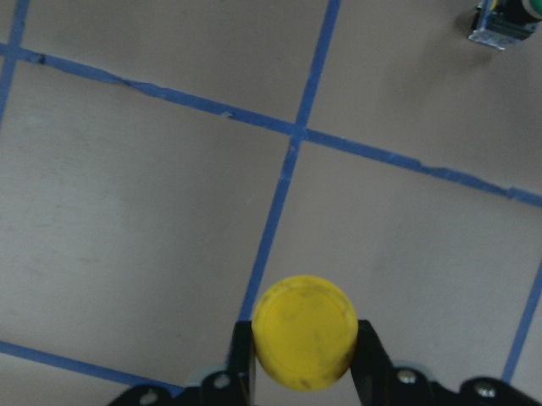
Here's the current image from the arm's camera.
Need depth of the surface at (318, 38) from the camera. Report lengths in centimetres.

~31.9 cm

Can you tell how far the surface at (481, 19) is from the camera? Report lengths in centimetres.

~30.4 cm

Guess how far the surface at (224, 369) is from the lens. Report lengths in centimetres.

~12.2 cm

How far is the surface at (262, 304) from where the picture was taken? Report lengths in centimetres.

~14.8 cm

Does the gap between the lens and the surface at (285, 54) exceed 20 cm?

yep

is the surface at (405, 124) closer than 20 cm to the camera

nope

